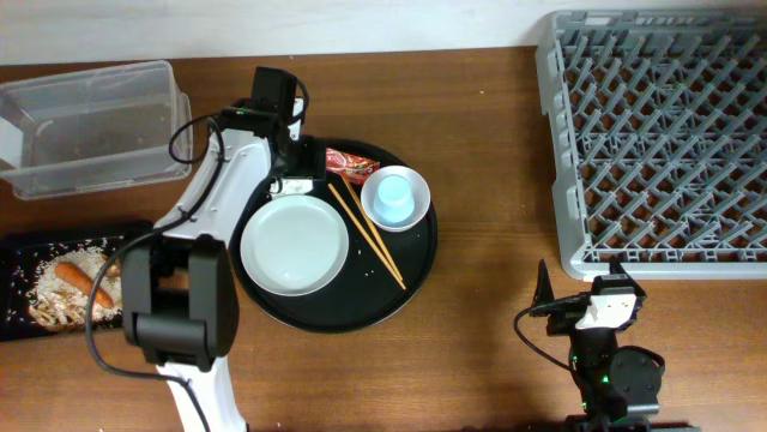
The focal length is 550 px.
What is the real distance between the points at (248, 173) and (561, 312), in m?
0.426
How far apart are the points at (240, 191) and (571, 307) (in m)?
0.437
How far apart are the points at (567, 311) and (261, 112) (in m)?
0.458
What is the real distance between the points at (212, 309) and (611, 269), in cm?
54.6
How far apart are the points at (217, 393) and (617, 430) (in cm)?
46.7
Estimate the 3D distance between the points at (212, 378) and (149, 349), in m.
0.074
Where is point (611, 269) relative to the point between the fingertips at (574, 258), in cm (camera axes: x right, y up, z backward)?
5.0, -1.5, 0.7
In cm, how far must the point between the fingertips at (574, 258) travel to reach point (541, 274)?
6.4
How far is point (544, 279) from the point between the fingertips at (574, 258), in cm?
6.8
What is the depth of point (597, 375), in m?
0.635
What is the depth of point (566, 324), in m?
0.715
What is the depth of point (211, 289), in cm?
49.3
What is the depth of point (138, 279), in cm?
49.7
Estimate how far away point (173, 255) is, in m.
0.523
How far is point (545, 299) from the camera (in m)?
0.712
